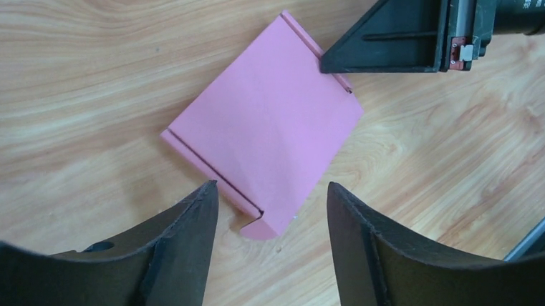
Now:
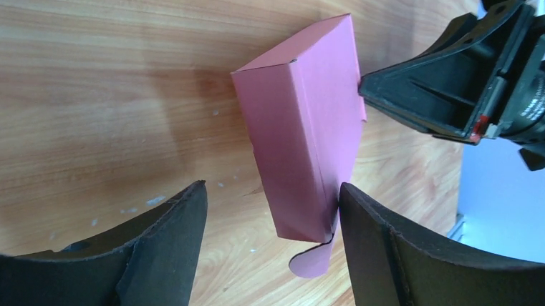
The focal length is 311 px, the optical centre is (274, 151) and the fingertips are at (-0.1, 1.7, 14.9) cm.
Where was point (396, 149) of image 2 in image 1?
[444, 94]
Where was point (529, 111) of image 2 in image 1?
out of view
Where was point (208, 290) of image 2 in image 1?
[262, 252]
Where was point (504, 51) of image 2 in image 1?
out of view
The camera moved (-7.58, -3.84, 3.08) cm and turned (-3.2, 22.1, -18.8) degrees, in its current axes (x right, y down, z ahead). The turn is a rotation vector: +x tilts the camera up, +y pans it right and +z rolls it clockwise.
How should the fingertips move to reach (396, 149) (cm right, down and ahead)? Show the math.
Same point in image 1: (444, 94)
Lens distortion: small
Without the rotation = (444, 94) rotated by (3.2, -22.1, 18.8) degrees = (323, 117)
Shift in x = 323 - 396 = -73 px
Pixels from centre = 323 - 274 = 49 px
Depth = (focal length * move right - pixels from centre * move ahead) / shift = (311 * (-7.58) - 49 * 3.08) / (-73) = (-2357.38 - 150.92) / (-73) = -2508.3 / (-73) = 34.4 cm
Right of the camera = (x - centre x) * depth / focal length = (396 - 274) * 34.4 / 311 = 13.5 cm
Down from the camera = (y - centre y) * depth / focal length = (149 - 151) * 34.4 / 311 = -0.2 cm
Offset = (right, down, depth) - fingertips = (13.5, -0.2, 34.4) - (-0.1, 1.7, 14.9) = (13.6, -1.9, 19.5) cm
Would closing now pinch that exact spot? no
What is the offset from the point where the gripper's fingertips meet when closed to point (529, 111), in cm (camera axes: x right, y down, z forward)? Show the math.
Same point in image 1: out of view, so can't triangulate
Depth by eye: about 22.6 cm
Right of the camera: about 18.8 cm
Down from the camera: about -3.0 cm
Offset = (right, down, depth) - fingertips = (18.8, -3.0, 22.6) - (-0.1, 1.7, 14.9) = (18.9, -4.7, 7.7) cm
Would closing now pinch that exact spot? no
